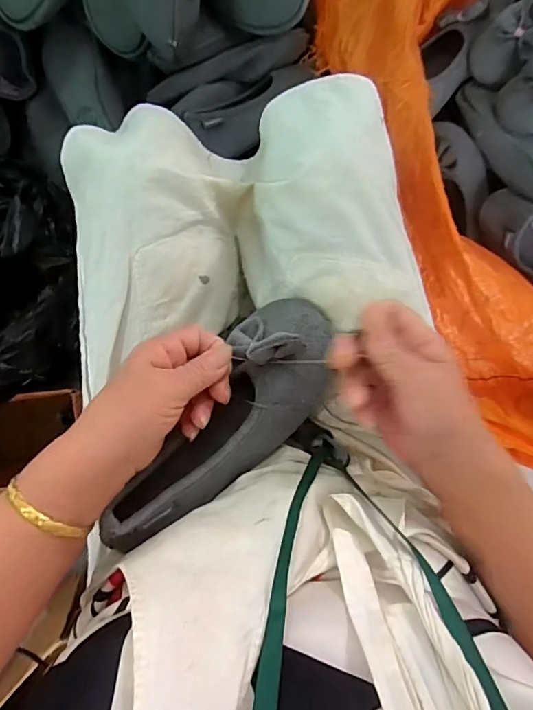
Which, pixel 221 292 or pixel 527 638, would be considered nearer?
pixel 527 638

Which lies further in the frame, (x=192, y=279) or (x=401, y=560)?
(x=192, y=279)

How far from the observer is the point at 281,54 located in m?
0.65

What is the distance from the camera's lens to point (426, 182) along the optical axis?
569 mm

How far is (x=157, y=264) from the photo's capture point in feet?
1.24

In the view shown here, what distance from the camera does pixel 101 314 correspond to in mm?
391

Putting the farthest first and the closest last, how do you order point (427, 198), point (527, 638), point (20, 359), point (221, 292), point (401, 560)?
point (427, 198)
point (20, 359)
point (221, 292)
point (527, 638)
point (401, 560)

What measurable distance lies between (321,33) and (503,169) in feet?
1.07

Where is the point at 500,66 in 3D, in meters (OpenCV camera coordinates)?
(0.331, -0.408, 0.656)

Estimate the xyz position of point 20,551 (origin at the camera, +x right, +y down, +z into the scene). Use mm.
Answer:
(-149, 119, 281)

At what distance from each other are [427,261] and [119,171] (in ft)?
1.45

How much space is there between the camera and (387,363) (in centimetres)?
31.4

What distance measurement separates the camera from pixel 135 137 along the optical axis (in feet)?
1.31

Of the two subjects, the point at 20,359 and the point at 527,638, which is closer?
the point at 527,638

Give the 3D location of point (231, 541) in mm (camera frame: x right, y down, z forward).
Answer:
(-21, 111, 276)

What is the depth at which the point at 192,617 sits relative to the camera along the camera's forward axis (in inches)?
8.56

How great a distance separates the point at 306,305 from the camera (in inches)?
15.42

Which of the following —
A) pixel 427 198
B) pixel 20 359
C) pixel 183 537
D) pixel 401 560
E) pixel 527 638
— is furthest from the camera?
pixel 427 198

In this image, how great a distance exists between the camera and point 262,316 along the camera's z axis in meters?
0.39

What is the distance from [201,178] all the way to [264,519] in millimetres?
276

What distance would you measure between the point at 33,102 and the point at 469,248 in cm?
66.4

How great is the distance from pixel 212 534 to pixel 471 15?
2.610 ft

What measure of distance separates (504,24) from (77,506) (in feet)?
2.60
